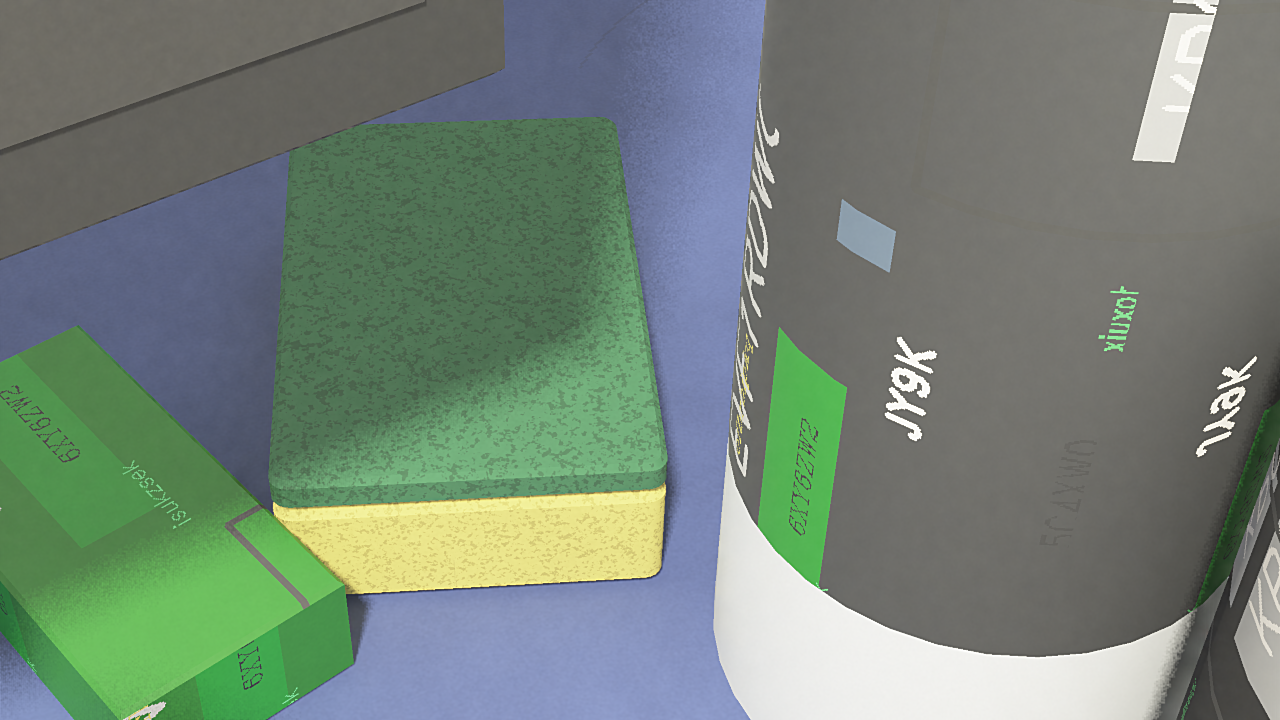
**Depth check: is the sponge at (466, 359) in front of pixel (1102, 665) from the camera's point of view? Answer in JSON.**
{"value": false}

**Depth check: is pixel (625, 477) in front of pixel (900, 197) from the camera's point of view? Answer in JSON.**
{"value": false}

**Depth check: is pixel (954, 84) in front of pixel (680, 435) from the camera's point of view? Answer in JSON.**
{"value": true}

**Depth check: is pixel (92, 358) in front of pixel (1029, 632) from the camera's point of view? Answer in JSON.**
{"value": false}

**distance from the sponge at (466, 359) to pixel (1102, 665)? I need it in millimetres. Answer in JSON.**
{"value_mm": 112}

